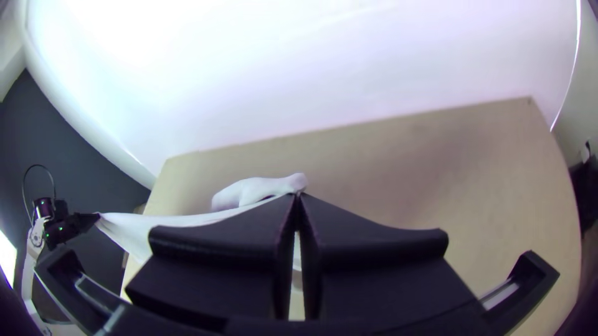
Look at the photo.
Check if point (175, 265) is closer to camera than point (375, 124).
yep
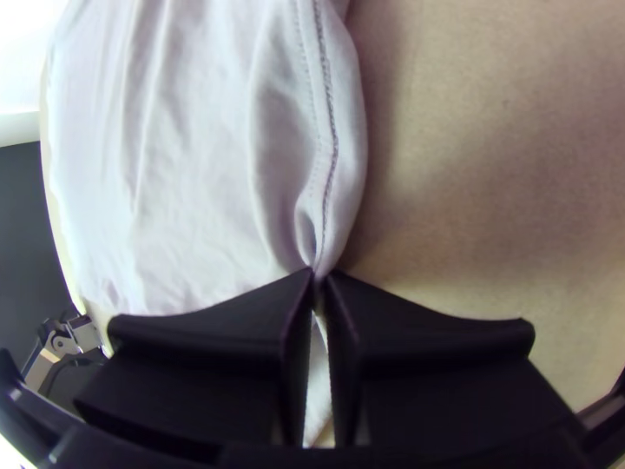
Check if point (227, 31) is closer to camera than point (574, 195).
nope
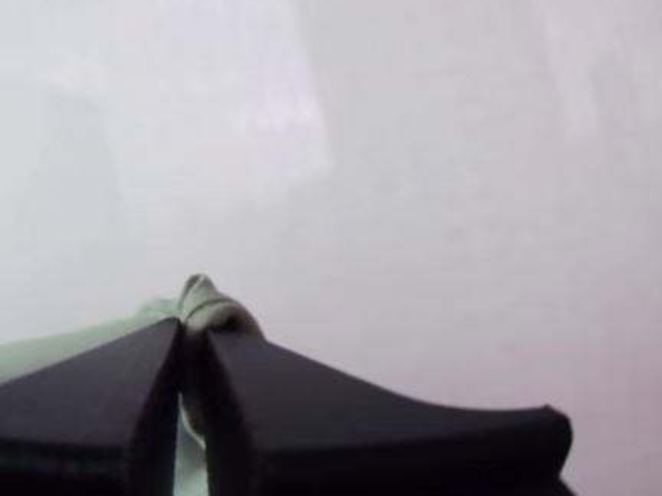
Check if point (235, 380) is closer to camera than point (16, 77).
yep
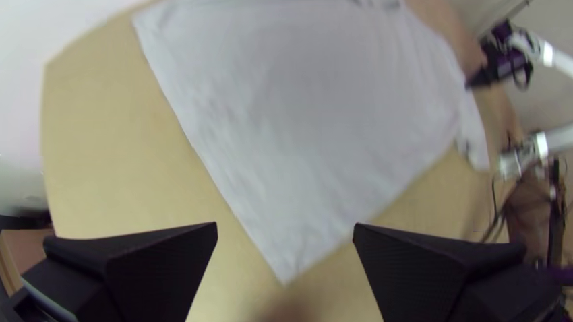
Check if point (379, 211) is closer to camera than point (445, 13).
yep
